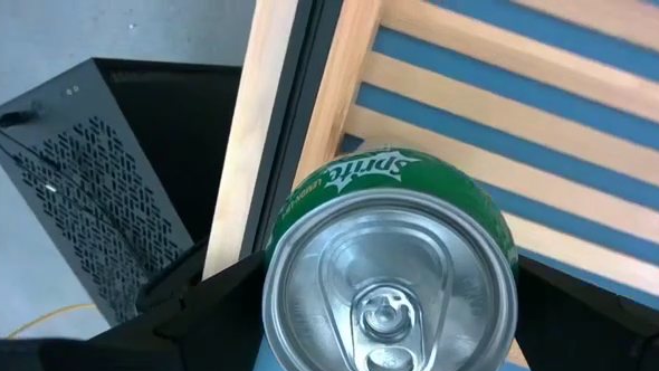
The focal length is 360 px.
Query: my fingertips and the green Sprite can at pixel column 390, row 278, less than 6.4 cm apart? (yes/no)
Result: Yes.
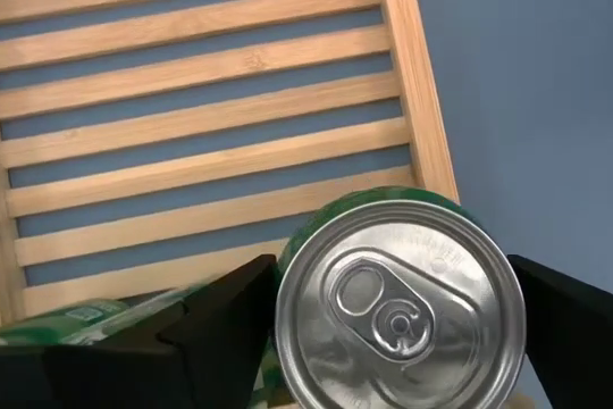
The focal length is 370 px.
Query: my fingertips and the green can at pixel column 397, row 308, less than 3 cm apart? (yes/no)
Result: Yes.
